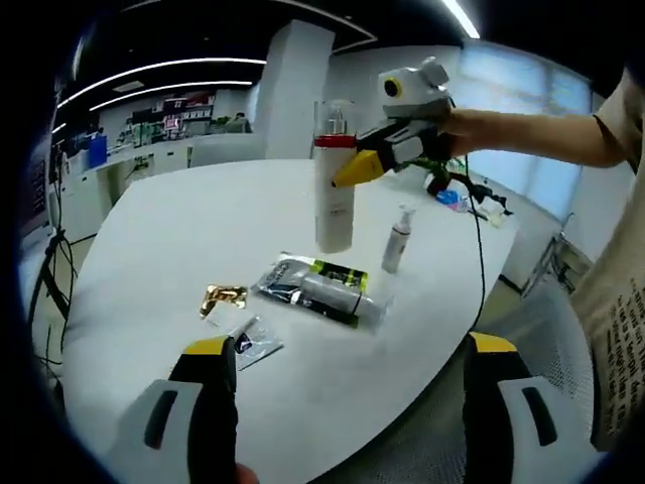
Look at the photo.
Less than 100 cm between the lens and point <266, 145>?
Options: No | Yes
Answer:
No
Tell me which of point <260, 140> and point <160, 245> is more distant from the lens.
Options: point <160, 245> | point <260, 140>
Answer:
point <260, 140>
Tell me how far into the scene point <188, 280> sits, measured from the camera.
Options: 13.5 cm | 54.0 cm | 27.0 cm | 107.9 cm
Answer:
27.0 cm
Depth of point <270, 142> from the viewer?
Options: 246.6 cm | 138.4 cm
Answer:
246.6 cm
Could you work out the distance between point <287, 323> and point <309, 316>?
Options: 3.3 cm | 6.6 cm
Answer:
3.3 cm
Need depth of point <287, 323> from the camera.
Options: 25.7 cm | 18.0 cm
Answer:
25.7 cm
